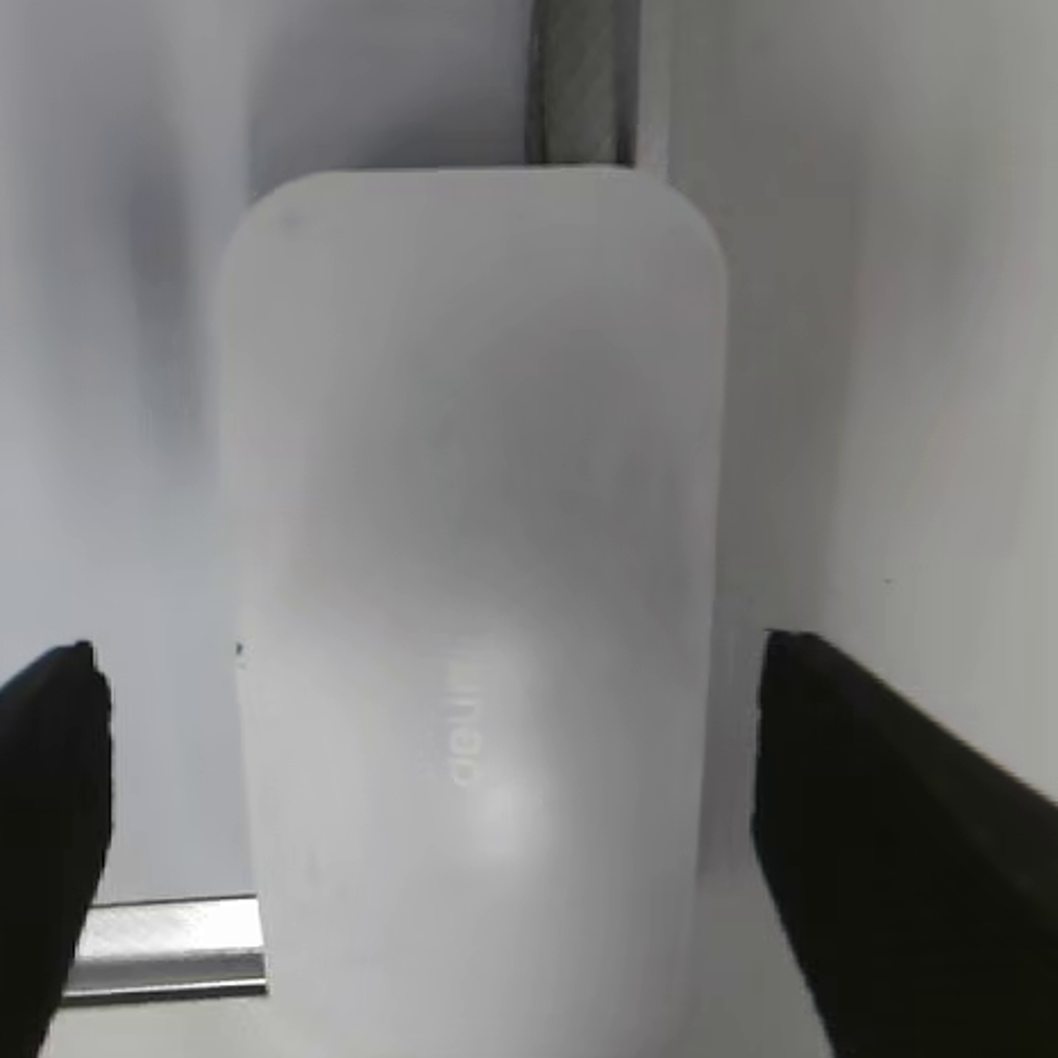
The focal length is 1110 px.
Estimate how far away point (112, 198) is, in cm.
16.2
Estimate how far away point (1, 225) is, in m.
0.163
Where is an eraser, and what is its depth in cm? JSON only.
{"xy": [473, 593], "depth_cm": 14.3}
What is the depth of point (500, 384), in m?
0.136
